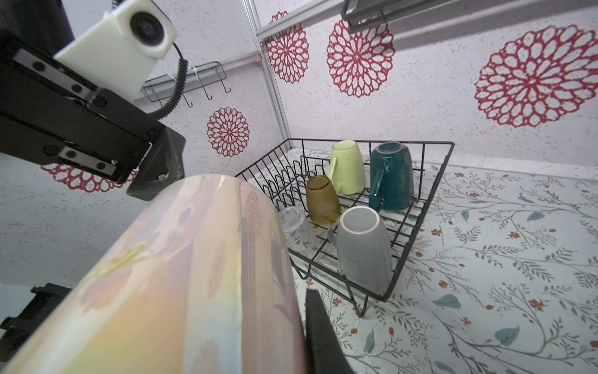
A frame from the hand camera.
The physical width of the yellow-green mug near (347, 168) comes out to 8.2 cm.
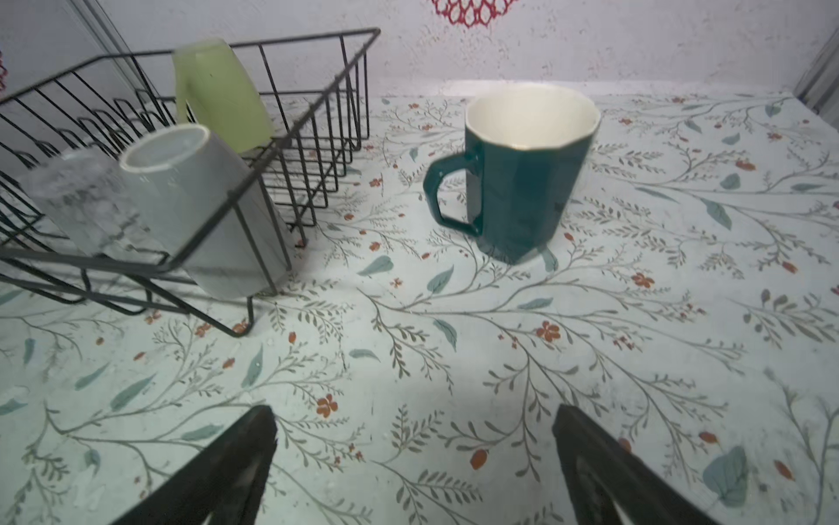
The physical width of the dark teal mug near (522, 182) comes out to 7.9 cm.
